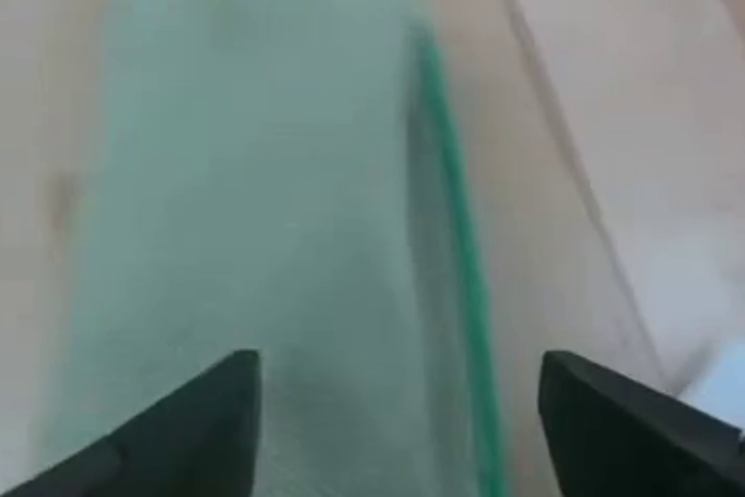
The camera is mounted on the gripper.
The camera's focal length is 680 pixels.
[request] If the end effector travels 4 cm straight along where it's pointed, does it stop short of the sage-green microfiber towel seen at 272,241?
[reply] Yes.
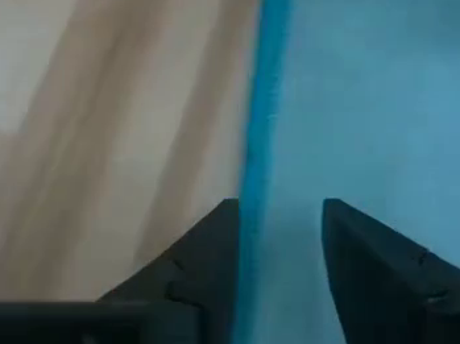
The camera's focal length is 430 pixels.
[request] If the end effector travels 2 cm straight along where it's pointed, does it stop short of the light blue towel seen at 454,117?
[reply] Yes.
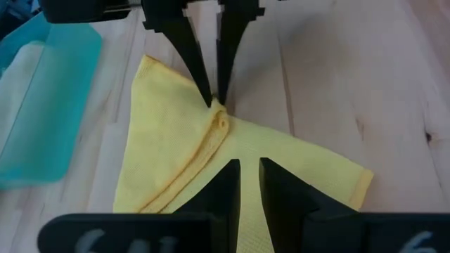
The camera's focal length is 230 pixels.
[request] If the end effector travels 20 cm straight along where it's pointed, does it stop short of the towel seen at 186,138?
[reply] No.
